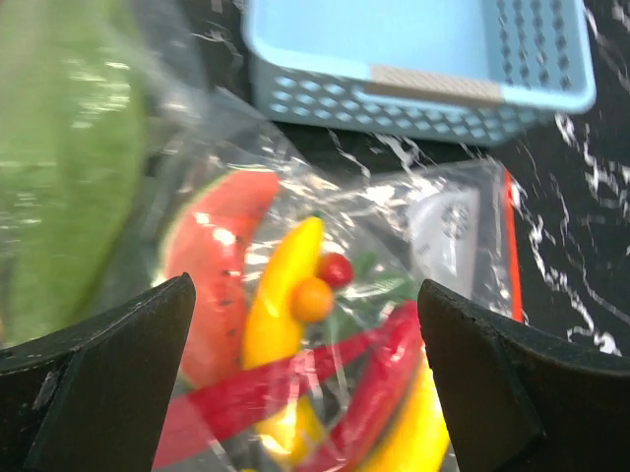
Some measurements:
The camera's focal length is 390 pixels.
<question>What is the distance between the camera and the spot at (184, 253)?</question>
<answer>20.6 cm</answer>
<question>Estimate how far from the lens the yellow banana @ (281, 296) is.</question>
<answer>22.2 cm</answer>
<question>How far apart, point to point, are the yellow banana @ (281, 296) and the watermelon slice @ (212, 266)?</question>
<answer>4.2 cm</answer>
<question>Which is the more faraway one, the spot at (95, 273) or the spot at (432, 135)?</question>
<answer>the spot at (432, 135)</answer>
